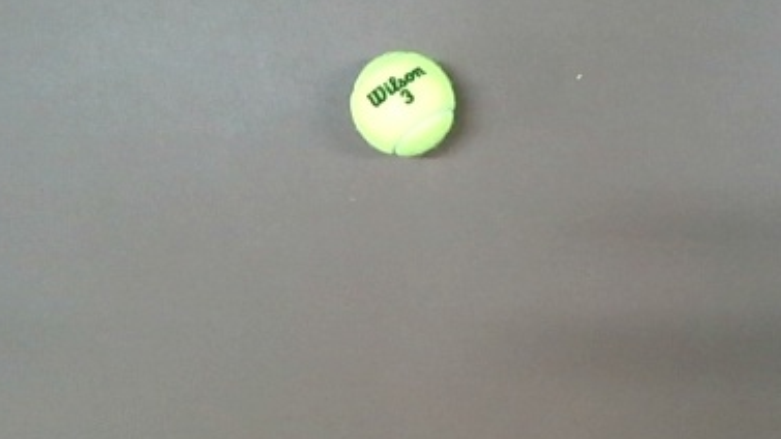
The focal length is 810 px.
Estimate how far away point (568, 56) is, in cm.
56.4
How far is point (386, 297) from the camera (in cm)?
59.5
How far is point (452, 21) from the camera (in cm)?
56.2
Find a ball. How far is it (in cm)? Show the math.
Pixel: (402, 98)
Endpoints: (402, 52), (402, 156)
Apparent size = 156 - 52 = 104 px
True size ≈ 6.7 cm
Depth = focal length * true size / apparent size = 810 * 6.7 / 104 = 52.2 cm
